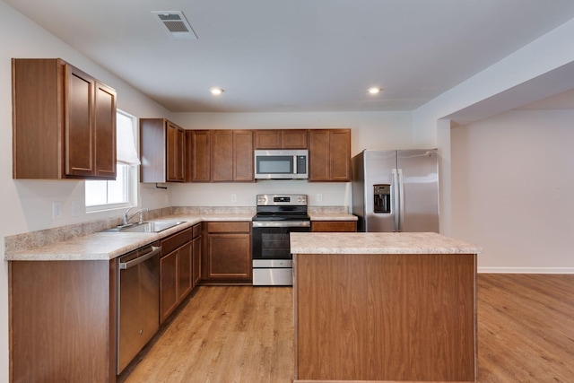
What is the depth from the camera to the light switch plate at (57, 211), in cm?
194.6
